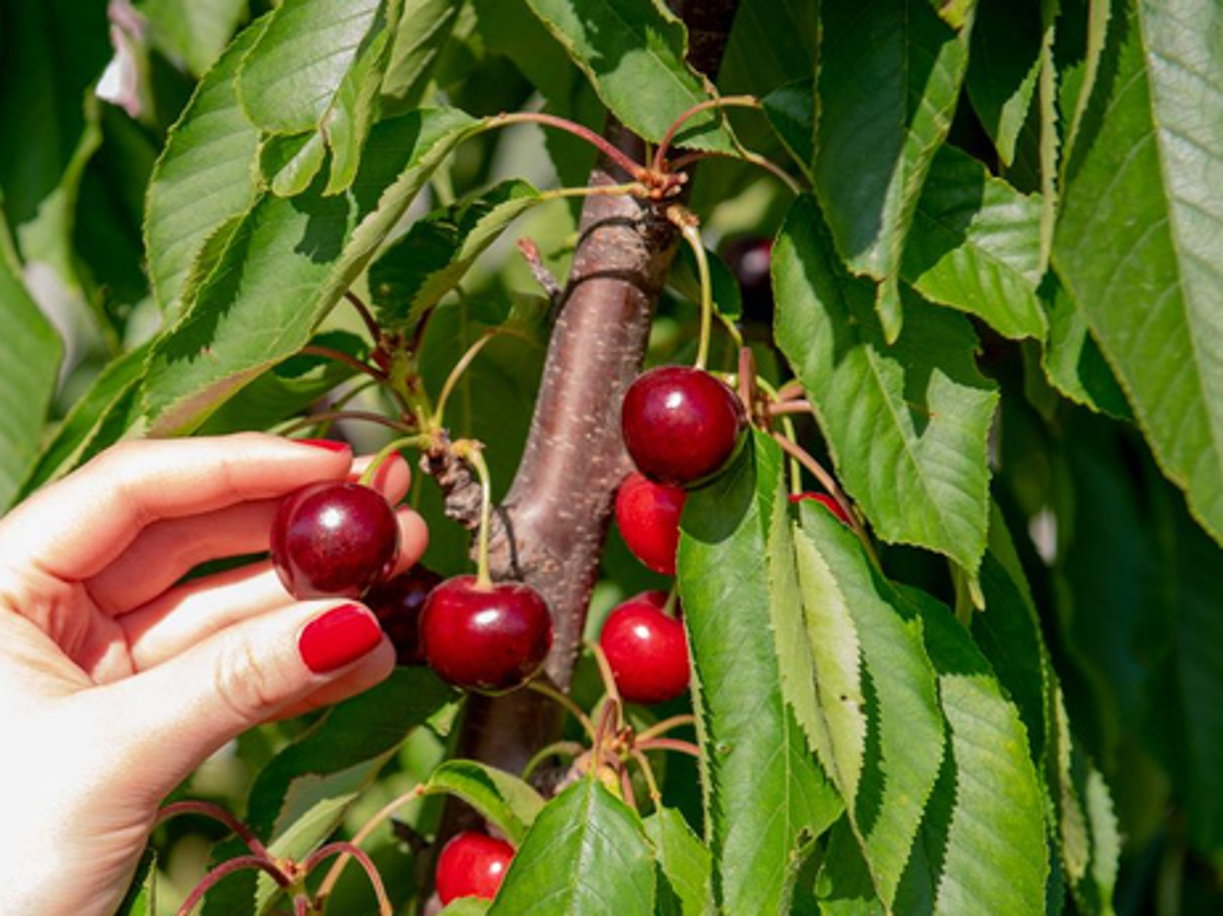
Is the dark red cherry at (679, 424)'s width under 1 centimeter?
No.
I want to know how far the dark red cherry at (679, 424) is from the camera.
50.6 centimeters.
